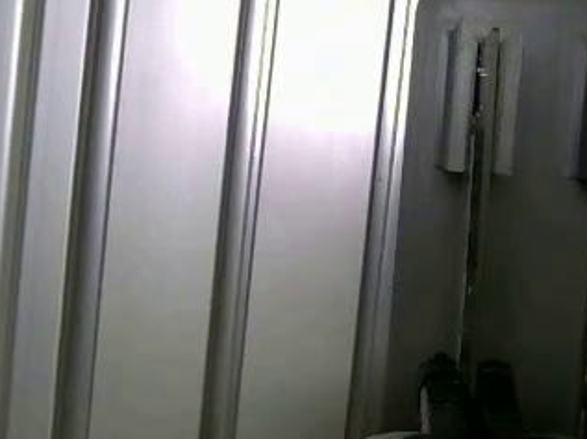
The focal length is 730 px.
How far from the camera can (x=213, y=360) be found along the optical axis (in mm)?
203

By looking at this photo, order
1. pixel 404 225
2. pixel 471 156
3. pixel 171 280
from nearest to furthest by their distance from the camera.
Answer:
pixel 471 156 < pixel 404 225 < pixel 171 280

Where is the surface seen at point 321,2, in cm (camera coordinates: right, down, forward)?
(0.7, -5.7, 19.0)

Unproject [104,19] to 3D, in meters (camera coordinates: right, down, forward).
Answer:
(-0.050, -0.053, 0.199)

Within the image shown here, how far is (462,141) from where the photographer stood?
0.159 metres

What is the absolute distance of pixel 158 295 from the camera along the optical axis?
0.663ft

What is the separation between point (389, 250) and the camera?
19.2 centimetres

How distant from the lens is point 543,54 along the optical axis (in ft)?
0.571

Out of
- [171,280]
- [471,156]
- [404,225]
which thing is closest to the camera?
[471,156]

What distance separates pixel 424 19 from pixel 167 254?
3.59 inches

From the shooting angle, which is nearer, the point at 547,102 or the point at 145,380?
the point at 547,102

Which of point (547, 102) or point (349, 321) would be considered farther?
point (349, 321)

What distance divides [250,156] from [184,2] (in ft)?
0.144

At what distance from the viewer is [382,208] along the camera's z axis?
194 mm

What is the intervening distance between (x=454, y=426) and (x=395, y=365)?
0.217ft

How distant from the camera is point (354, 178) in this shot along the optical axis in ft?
0.636

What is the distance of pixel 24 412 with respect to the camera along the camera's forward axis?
0.684ft

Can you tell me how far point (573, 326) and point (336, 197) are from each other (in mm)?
70

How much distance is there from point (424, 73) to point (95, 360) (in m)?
0.115

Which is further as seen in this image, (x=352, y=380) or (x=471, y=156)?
(x=352, y=380)

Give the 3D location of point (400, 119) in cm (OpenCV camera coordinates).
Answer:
(2.9, -2.7, 19.1)

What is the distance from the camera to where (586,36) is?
0.173m

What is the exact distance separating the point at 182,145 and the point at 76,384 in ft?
0.231
